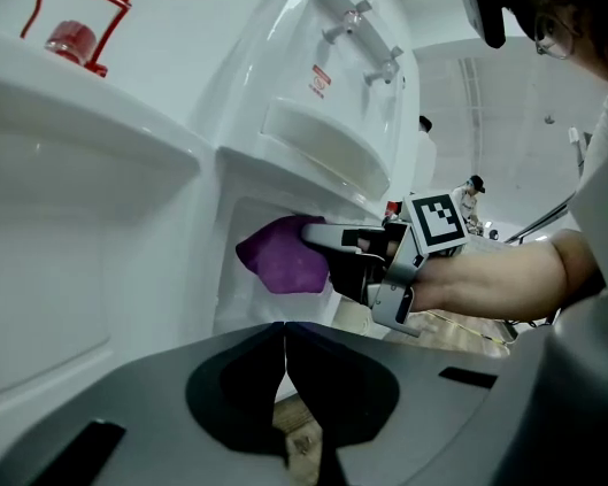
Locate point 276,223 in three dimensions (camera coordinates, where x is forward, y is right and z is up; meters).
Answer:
(0.213, -0.034, 0.024)

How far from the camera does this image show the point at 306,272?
209 mm

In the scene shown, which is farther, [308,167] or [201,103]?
[308,167]

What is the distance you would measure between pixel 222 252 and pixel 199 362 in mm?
128

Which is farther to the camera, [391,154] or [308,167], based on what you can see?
[391,154]

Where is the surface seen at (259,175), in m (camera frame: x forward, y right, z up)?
(0.165, -0.045, 0.069)

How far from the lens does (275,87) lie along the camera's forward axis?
122 mm

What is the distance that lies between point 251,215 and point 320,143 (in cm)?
10.5

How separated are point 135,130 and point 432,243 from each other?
0.784 ft

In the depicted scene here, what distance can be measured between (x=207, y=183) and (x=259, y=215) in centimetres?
8.3

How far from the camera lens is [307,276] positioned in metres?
0.209

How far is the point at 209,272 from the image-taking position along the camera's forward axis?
0.505 ft

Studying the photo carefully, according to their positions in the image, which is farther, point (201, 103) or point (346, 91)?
point (346, 91)

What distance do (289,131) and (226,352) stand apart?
0.163 m

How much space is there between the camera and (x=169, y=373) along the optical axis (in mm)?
46

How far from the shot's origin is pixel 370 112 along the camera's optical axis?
0.262m

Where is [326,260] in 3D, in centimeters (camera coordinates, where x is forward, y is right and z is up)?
(22.2, 3.0, -2.2)

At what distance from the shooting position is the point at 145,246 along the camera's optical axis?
0.322ft

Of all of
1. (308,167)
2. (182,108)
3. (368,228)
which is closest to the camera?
(182,108)

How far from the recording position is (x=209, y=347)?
6.8cm

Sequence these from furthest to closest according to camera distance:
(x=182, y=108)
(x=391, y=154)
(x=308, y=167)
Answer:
(x=391, y=154) → (x=308, y=167) → (x=182, y=108)

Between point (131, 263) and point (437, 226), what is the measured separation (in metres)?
0.277

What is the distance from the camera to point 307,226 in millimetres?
224
